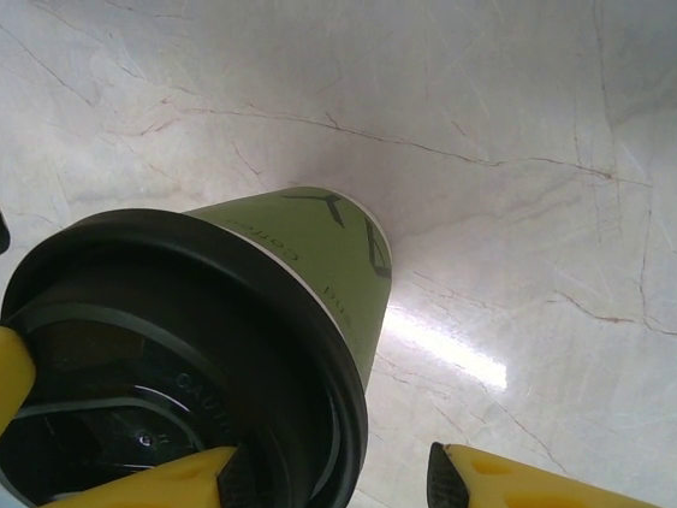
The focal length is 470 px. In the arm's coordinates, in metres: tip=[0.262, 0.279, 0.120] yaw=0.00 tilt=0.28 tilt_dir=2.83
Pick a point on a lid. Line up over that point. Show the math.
Lid: pixel (178, 361)
Where the gripper would land: (348, 439)
Offset right in the image ≈ -0.029 m
Offset up in the image ≈ 0.023 m
Image right, in the arm's axes = (cos(yaw), sin(yaw)) = (cos(0.00), sin(0.00)) = (1.000, 0.000)
Image up, in the arm's axes = (-sin(yaw), cos(yaw)) = (0.000, 1.000)
Move = offset right × image right + offset up × image up = -0.029 × (1.000, 0.000) + 0.023 × (0.000, 1.000) = (-0.029, 0.023) m
Target = tip + move = (0.262, 0.279) + (-0.029, 0.023) = (0.233, 0.302) m
Distance to move = √((-0.029)² + 0.023²) = 0.037 m
Lined up already (within 0.02 m)? 0.037 ≥ 0.02, so no
